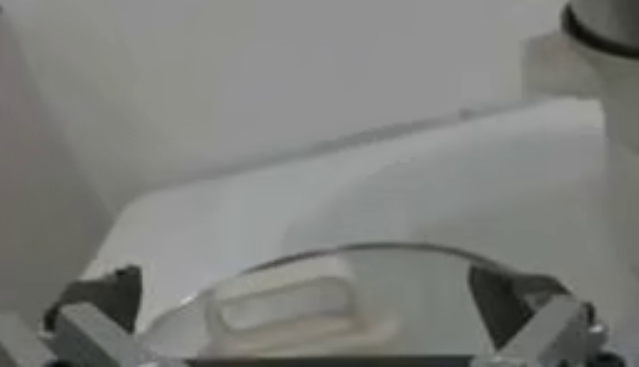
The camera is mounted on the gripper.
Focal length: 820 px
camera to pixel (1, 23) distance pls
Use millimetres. I'd say 773 mm.
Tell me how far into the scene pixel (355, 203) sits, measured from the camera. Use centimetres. It's roughly 68.2 cm from the lens.
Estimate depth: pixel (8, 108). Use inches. 31.8 in.
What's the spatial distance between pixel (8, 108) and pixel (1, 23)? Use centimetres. Just about 8.8 cm.
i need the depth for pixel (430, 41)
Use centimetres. Somewhere near 76.6 cm.
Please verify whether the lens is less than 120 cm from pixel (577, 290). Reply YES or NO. YES
